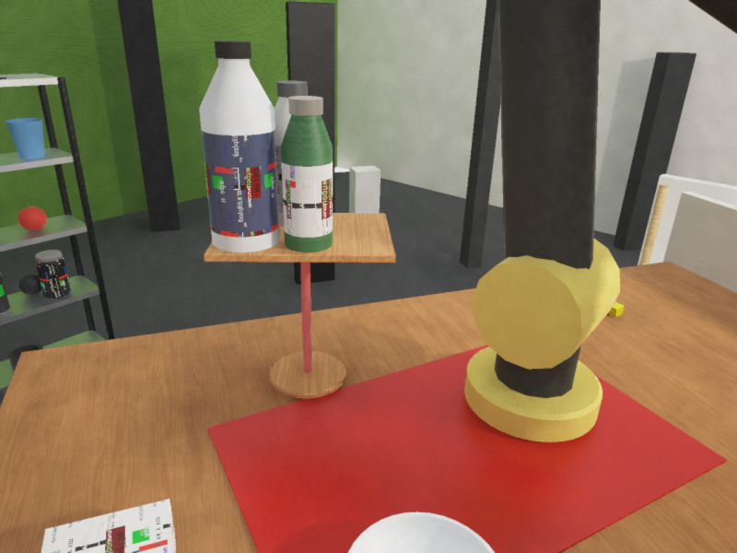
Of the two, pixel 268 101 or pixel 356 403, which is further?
pixel 356 403

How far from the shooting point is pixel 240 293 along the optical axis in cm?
279.0

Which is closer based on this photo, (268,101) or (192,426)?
(268,101)

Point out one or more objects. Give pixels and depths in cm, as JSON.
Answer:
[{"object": "bottle", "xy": [307, 177], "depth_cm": 48.5}]

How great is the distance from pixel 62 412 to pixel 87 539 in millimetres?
222

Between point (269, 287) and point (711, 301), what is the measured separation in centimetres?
226.9

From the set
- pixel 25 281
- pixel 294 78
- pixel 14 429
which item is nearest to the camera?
pixel 14 429

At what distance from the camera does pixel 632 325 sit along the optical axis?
0.779 m

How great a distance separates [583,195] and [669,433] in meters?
0.274

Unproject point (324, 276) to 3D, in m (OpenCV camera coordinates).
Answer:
(-0.233, -0.002, 2.933)

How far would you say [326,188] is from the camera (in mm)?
499

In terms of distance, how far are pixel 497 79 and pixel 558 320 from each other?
2.521 metres

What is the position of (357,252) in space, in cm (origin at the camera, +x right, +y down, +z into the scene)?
(-1.0, -2.2, 51.7)

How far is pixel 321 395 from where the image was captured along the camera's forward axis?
0.605 m

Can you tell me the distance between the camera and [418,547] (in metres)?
0.422

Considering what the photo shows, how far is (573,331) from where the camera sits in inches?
19.20

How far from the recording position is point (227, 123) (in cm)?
46.2

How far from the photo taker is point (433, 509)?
47.0cm
